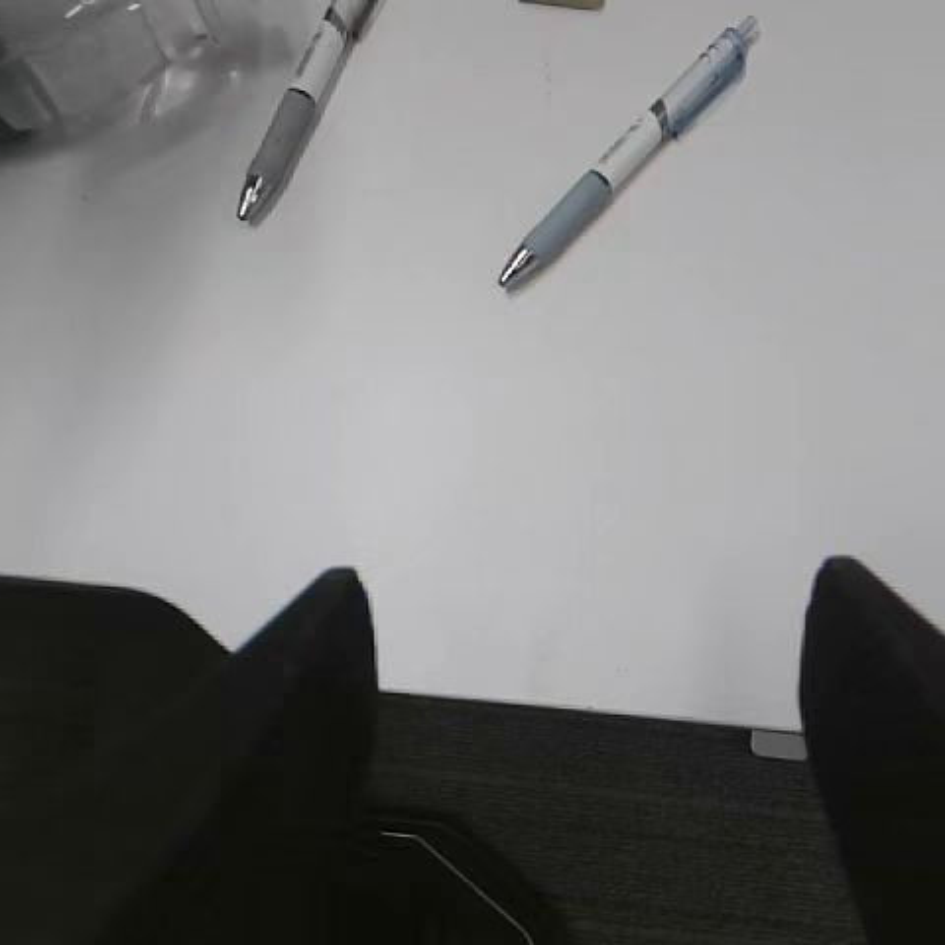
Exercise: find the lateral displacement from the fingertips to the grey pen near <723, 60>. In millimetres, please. 55 to the right
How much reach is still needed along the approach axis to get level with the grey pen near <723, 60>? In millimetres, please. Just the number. 288
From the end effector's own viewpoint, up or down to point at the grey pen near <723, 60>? up
